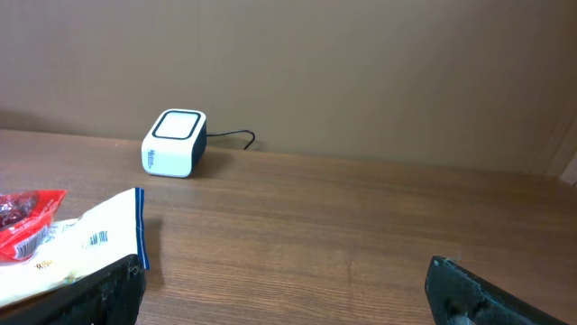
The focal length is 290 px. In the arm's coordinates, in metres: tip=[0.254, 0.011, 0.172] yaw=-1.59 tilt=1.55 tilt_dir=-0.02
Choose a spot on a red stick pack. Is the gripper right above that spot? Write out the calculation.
Red stick pack: pixel (29, 208)
Where the gripper would land: below the image
Gap right in the image ≈ -0.272 m
Gap up in the image ≈ 0.188 m
Image right, in the arm's axes = (cos(yaw), sin(yaw)) = (cos(-1.59), sin(-1.59)) = (-0.019, -1.000)
Image up, in the arm's axes = (-sin(yaw), cos(yaw)) = (1.000, -0.019)
Move = gap right × image right + gap up × image up = -0.272 × (-0.019, -1.000) + 0.188 × (1.000, -0.019) = (0.193, 0.268) m
Target = tip + move = (0.254, 0.011) + (0.193, 0.268) = (0.447, 0.279) m
Length of the move = √(0.193² + 0.268²) = 0.330 m
Lined up (within 0.02 m)? 0.330 ≥ 0.02, so no
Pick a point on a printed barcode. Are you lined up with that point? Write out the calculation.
Printed barcode: pixel (24, 247)
Where the gripper would land: below the image
Gap right in the image ≈ -0.242 m
Gap up in the image ≈ 0.141 m
Image right, in the arm's axes = (cos(yaw), sin(yaw)) = (cos(-1.59), sin(-1.59)) = (-0.019, -1.000)
Image up, in the arm's axes = (-sin(yaw), cos(yaw)) = (1.000, -0.019)
Move = gap right × image right + gap up × image up = -0.242 × (-0.019, -1.000) + 0.141 × (1.000, -0.019) = (0.146, 0.239) m
Target = tip + move = (0.254, 0.011) + (0.146, 0.239) = (0.400, 0.250) m
Length of the move = √(0.146² + 0.239²) = 0.280 m
Lined up (within 0.02 m)? 0.280 ≥ 0.02, so no
